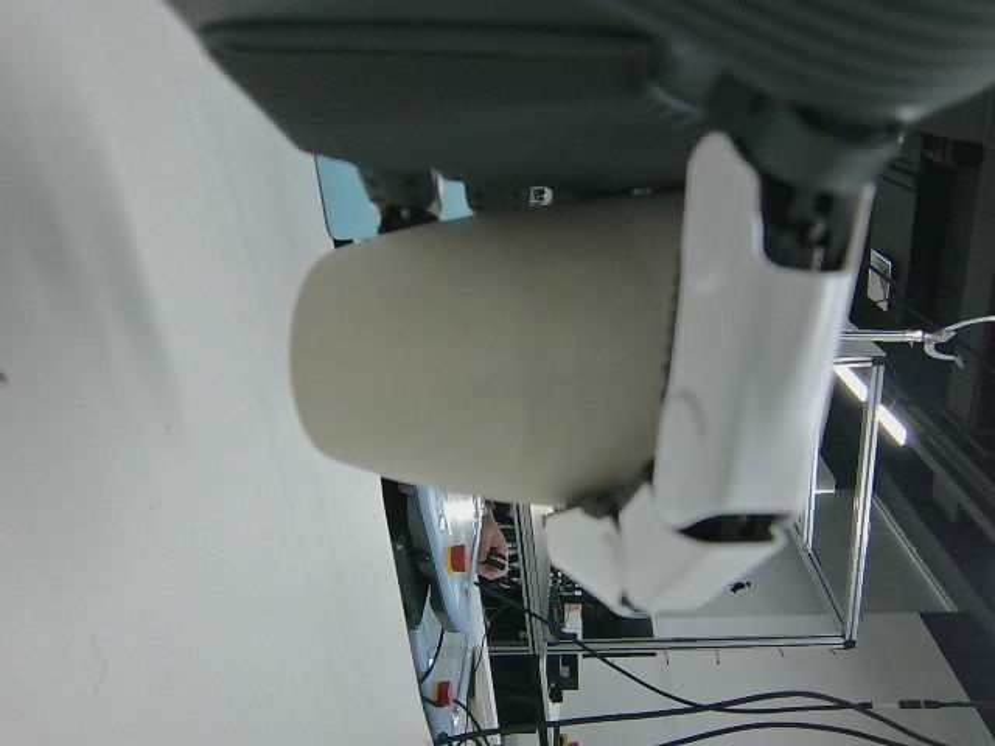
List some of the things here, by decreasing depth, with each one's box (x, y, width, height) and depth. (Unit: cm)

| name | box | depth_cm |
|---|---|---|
| red emergency stop button | [432, 681, 22, 26] | 91.9 |
| red emergency stop button | [446, 544, 24, 29] | 76.7 |
| light blue panel | [316, 155, 63, 84] | 50.6 |

